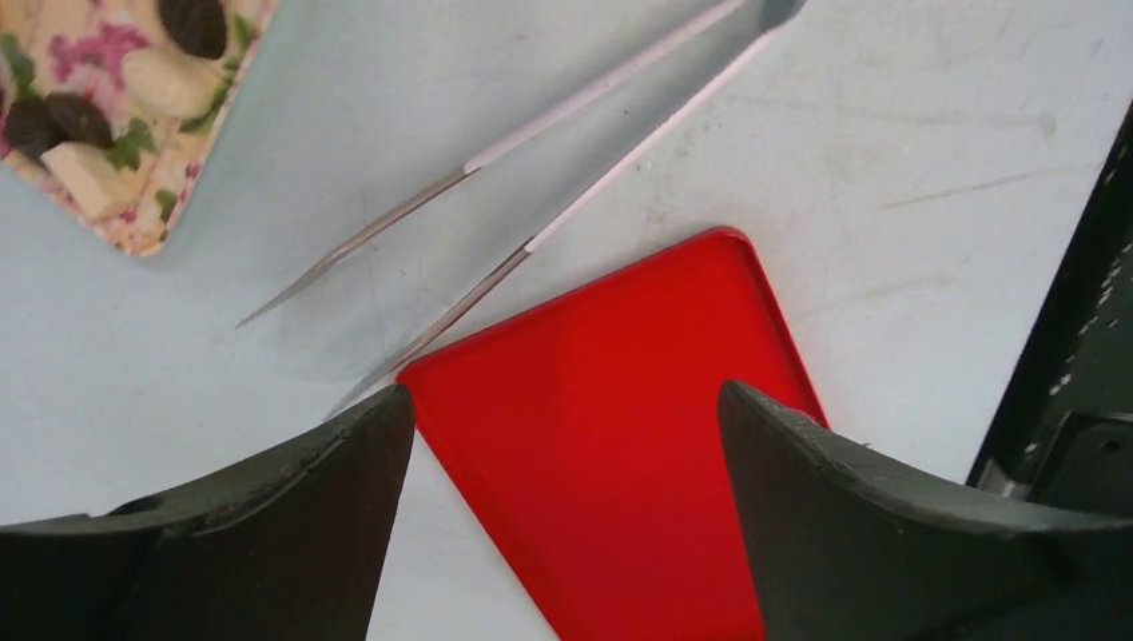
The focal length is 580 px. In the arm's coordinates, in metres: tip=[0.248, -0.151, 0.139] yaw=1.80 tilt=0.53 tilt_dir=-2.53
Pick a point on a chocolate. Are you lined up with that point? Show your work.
Chocolate: pixel (76, 116)
Where the gripper would land: (625, 252)
Gap right in the image ≈ -0.272 m
Gap up in the image ≈ 0.059 m
Image right, in the arm's axes = (cos(yaw), sin(yaw)) = (cos(1.80), sin(1.80)) = (-0.227, 0.974)
Image up, in the arm's axes = (-sin(yaw), cos(yaw)) = (-0.974, -0.227)
Move = gap right × image right + gap up × image up = -0.272 × (-0.227, 0.974) + 0.059 × (-0.974, -0.227) = (0.004, -0.278) m
New position = tip + move = (0.248, -0.151) + (0.004, -0.278) = (0.252, -0.429) m
Distance to move = √(0.004² + (-0.278)²) = 0.278 m
Lined up (within 0.02 m)? 0.278 ≥ 0.02, so no
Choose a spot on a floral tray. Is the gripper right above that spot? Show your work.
Floral tray: pixel (68, 39)
Where the gripper would land: (625, 252)
Gap right in the image ≈ -0.271 m
Gap up in the image ≈ 0.094 m
Image right, in the arm's axes = (cos(yaw), sin(yaw)) = (cos(1.80), sin(1.80)) = (-0.227, 0.974)
Image up, in the arm's axes = (-sin(yaw), cos(yaw)) = (-0.974, -0.227)
Move = gap right × image right + gap up × image up = -0.271 × (-0.227, 0.974) + 0.094 × (-0.974, -0.227) = (-0.030, -0.285) m
New position = tip + move = (0.248, -0.151) + (-0.030, -0.285) = (0.218, -0.436) m
Distance to move = √((-0.030)² + (-0.285)²) = 0.287 m
Lined up (within 0.02 m)? 0.287 ≥ 0.02, so no
